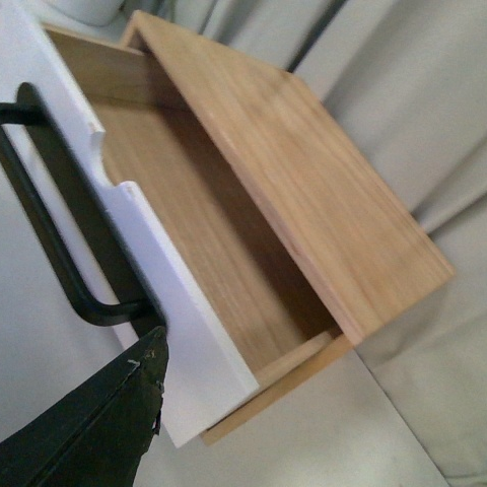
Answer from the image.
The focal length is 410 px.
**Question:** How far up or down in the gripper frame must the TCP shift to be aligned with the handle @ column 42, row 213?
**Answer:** 2.6 cm down

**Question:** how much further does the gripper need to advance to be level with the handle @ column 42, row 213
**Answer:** 12.9 cm

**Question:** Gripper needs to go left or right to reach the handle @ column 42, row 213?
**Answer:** Left

